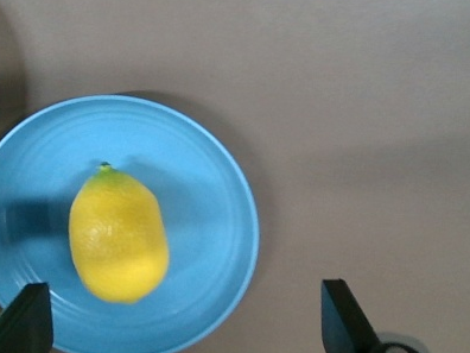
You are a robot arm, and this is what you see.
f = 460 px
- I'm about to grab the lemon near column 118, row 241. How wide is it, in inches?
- Roughly 2 in
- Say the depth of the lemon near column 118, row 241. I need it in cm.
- Roughly 28 cm
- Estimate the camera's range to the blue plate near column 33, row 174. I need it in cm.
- Roughly 32 cm
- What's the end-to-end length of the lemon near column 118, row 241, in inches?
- Roughly 4 in
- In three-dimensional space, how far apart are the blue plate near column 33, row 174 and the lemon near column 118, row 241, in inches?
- Roughly 4 in
